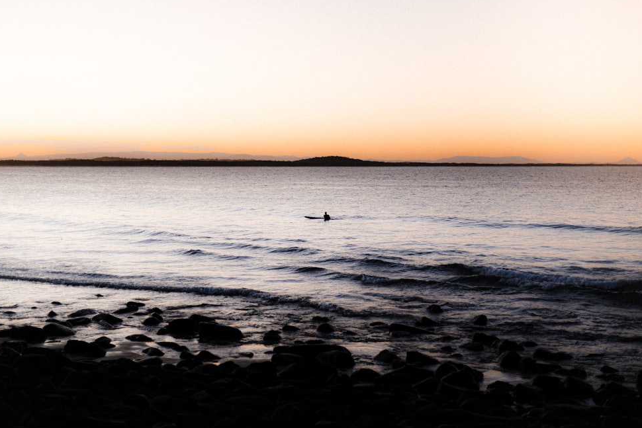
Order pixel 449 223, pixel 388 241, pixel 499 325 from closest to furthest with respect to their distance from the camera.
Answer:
pixel 499 325, pixel 388 241, pixel 449 223

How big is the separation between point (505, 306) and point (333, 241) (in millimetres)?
15599

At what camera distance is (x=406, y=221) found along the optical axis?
4276cm

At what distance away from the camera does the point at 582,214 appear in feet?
153

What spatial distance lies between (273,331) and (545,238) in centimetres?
2294

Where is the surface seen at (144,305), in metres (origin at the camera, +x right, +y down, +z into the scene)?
(-5.21, 2.72, 16.21)

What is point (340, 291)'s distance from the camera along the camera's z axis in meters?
18.3

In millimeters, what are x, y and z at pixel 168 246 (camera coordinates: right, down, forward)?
(-8083, 1719, 29096)

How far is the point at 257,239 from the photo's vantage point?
31877mm

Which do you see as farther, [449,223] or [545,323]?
[449,223]

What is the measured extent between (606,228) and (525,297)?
72.0 feet

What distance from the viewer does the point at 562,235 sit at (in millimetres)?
32451

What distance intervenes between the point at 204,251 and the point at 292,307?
484 inches

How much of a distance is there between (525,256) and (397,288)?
8778 millimetres

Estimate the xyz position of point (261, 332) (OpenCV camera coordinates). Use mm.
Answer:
(-1439, 2879, 13340)

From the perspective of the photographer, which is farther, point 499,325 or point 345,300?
point 345,300

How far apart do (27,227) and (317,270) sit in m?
25.8

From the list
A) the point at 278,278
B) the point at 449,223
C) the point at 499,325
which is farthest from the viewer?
the point at 449,223

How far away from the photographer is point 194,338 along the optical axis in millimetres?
12877

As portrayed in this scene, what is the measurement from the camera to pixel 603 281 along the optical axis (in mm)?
18876

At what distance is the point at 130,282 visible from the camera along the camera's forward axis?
19906 millimetres

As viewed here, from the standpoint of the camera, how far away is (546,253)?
25.8 meters

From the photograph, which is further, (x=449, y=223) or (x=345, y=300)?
(x=449, y=223)
